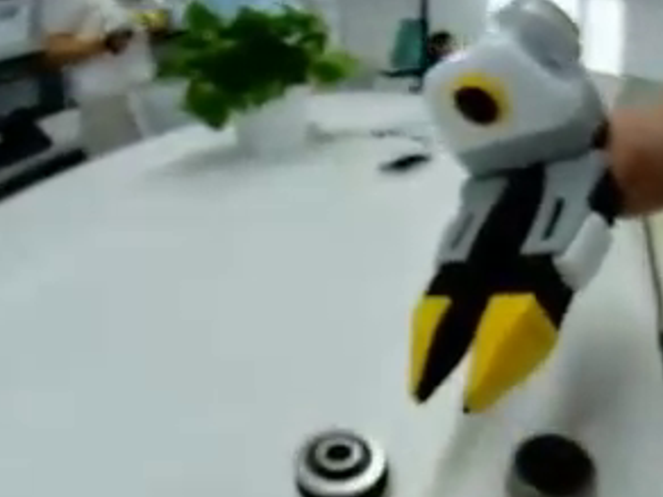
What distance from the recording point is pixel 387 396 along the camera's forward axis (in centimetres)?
26.4

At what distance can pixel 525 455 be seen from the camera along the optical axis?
19.3 centimetres

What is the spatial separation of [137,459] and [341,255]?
0.888 ft

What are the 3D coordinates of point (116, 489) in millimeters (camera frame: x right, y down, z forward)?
(-115, 117, 210)

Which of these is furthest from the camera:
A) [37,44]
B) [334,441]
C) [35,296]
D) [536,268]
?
[37,44]

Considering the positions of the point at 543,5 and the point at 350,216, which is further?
the point at 350,216

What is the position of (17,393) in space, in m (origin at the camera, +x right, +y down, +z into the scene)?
(-0.235, 0.091, 0.291)

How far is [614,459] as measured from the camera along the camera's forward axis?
0.663ft

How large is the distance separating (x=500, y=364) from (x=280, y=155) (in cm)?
76.2

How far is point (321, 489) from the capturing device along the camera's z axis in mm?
186

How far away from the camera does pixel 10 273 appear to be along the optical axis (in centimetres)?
51.7

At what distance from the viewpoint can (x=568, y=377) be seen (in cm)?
26.7

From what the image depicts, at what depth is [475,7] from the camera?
4248 millimetres

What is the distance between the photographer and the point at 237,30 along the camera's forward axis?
2.542 ft

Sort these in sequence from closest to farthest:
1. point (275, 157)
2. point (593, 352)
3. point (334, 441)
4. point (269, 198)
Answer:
point (334, 441), point (593, 352), point (269, 198), point (275, 157)

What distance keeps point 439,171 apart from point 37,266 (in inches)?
22.50

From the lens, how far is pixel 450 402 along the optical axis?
0.838ft

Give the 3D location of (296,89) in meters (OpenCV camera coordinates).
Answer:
(-0.066, -0.292, 0.848)

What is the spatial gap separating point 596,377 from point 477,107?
182 millimetres

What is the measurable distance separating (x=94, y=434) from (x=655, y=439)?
1.080 ft

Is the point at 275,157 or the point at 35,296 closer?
the point at 35,296

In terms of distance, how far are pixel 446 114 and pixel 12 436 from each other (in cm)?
31.9
